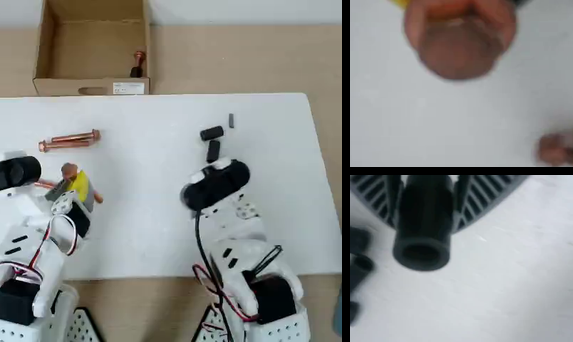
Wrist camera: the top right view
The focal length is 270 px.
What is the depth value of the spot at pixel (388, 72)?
Estimated at 27.9 centimeters.
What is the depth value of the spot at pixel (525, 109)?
Estimated at 29.1 centimeters.
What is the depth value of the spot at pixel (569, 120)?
Estimated at 29.3 centimeters.
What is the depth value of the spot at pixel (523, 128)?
Estimated at 29.8 centimeters.
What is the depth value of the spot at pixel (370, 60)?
Estimated at 27.5 centimeters.
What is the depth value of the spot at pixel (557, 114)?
Estimated at 29.2 centimeters.
